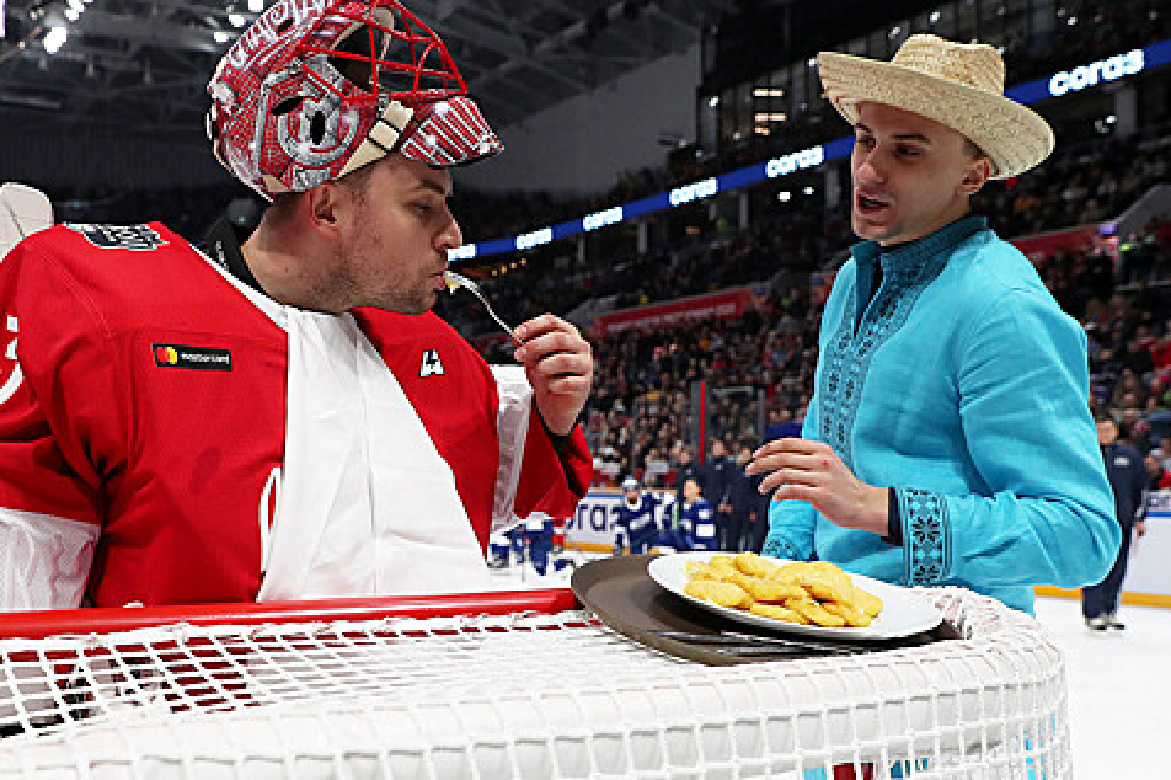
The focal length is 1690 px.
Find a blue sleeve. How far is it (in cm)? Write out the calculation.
Position in the image: (1019, 461)
Edge pixels: (1004, 586), (1039, 294)
Apparent span = sqrt((1039 - 1004)^2 + (586 - 294)^2) = 294 px
Actual span: about 34.8 cm
Depth = focal length * actual span / apparent span = 1690 * 34.8 / 294 = 200.0 cm
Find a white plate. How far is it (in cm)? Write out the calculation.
Position in the image: (881, 628)
Edge pixels: (653, 579), (940, 621)
Apparent span = sqrt((940 - 653)^2 + (621 - 579)^2) = 290 px
Actual span: about 26.2 cm
Depth = focal length * actual span / apparent span = 1690 * 26.2 / 290 = 152.7 cm
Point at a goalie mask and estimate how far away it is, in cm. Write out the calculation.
Position in the image: (338, 92)
Edge pixels: (212, 97), (466, 87)
Apparent span = sqrt((466 - 212)^2 + (97 - 87)^2) = 254 px
Actual span: about 28.5 cm
Depth = focal length * actual span / apparent span = 1690 * 28.5 / 254 = 189.6 cm
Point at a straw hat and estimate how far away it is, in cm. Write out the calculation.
Position in the image: (945, 97)
Edge pixels: (817, 55), (1054, 136)
Apparent span = sqrt((1054 - 817)^2 + (136 - 55)^2) = 250 px
Actual span: about 33.1 cm
Depth = focal length * actual span / apparent span = 1690 * 33.1 / 250 = 223.8 cm
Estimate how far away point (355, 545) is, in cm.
176.2
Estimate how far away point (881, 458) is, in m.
2.130
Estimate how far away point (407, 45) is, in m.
1.961
